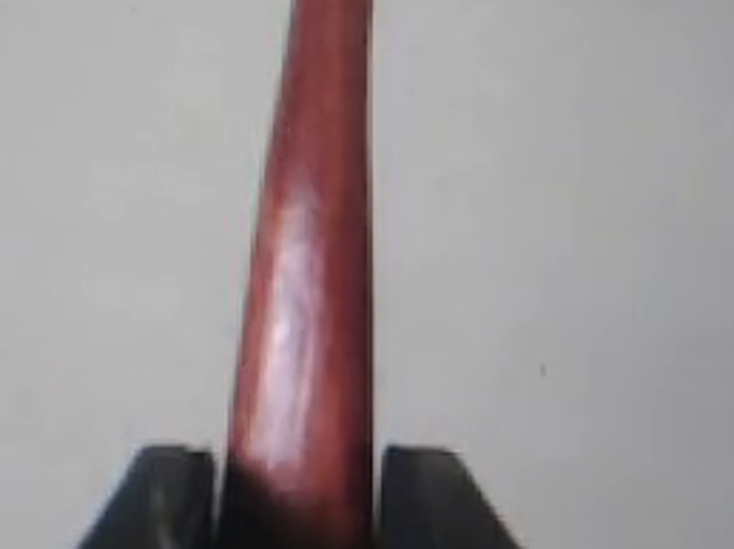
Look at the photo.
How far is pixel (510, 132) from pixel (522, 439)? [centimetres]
7.6 centimetres
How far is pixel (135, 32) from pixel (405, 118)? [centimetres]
6.3 centimetres
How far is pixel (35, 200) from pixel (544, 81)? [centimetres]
11.6 centimetres
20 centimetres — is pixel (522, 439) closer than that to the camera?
No
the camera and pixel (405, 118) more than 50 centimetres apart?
No
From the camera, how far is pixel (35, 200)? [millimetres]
278 millimetres
